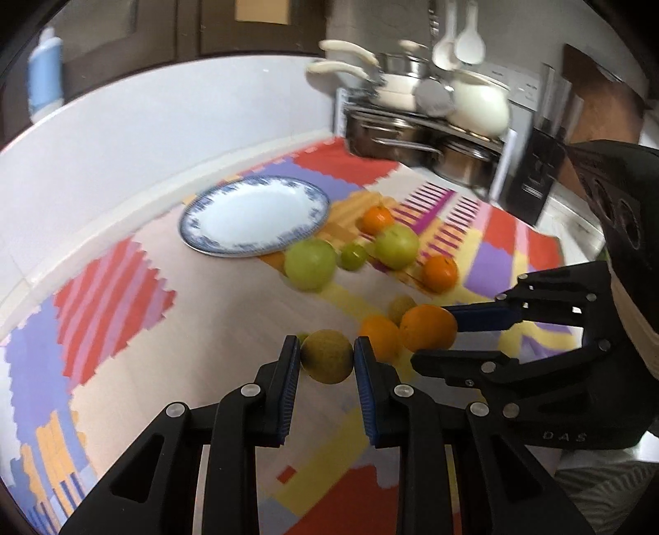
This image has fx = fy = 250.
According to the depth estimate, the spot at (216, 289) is 247 millimeters from the camera.
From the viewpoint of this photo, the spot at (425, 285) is 260 millimeters away.
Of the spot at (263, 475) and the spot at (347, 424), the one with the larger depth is the spot at (347, 424).
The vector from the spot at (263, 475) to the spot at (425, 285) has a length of 235 millimeters.
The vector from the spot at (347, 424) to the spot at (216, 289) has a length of 182 millimeters.
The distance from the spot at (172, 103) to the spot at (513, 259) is 565 millimeters.
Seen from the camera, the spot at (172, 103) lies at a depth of 260 millimeters.
